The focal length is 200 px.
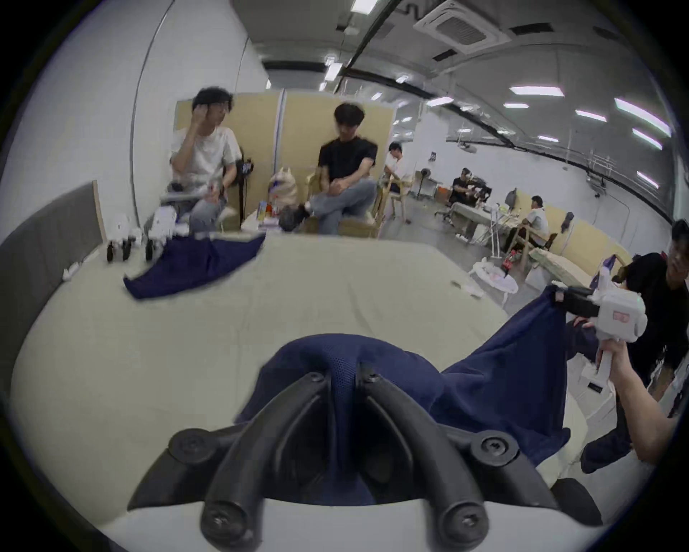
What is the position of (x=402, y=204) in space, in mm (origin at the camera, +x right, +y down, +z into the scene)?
(943, -1183, 3114)

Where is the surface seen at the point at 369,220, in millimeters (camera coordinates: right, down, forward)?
(183, -407, 1423)

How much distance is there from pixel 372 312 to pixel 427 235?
9.165ft

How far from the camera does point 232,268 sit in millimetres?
596

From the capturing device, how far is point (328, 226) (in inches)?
47.70

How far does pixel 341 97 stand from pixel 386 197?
1.032 m

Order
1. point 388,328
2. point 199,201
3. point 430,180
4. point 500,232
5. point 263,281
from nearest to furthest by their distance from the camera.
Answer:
point 388,328 → point 263,281 → point 199,201 → point 500,232 → point 430,180

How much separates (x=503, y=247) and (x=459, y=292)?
11.117ft

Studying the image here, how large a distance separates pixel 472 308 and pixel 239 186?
181.4cm

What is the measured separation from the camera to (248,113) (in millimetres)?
1234

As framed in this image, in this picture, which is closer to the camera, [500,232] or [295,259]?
[295,259]

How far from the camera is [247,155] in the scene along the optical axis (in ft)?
4.673

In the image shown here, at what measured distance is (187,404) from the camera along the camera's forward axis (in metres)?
0.242

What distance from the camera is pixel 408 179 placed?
2.853m

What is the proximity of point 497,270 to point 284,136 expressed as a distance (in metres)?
1.883

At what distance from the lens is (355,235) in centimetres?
139.4

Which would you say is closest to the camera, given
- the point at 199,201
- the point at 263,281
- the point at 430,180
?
the point at 263,281

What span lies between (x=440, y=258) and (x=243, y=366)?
3.191 feet

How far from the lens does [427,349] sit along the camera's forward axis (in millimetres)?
452

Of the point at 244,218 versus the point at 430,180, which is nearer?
the point at 244,218

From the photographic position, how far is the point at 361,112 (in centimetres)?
112.5

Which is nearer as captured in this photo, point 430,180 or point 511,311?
point 511,311

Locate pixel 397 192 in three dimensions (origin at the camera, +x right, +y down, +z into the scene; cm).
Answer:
(84.8, -133.2, 299.5)
